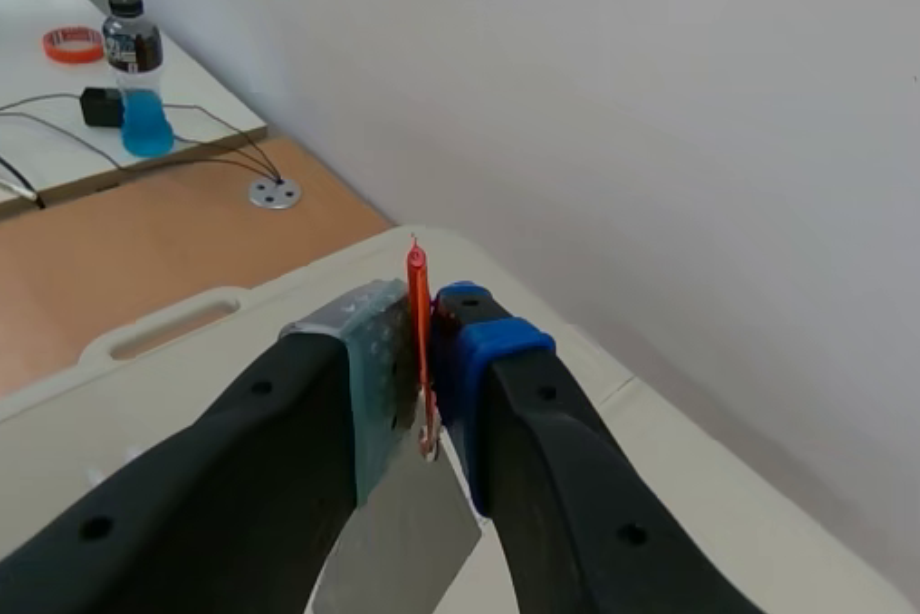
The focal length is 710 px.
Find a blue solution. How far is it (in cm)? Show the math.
Position in the image: (147, 133)
Edges: (148, 91), (148, 156)
Apparent size = 156 - 91 = 65 px
Real size ~ 9.1 cm
Distance = focal length * real size / apparent size = 710 * 9.1 / 65 = 99.4 cm
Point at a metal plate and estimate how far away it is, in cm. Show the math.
Position in the image: (268, 194)
Edges: (248, 192), (299, 196)
Apparent size = sqrt((299 - 248)**2 + (196 - 192)**2) = 51 px
Real size ~ 7.1 cm
Distance = focal length * real size / apparent size = 710 * 7.1 / 51 = 98.8 cm
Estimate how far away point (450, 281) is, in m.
0.64
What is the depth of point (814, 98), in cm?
54.5
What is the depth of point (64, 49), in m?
1.14
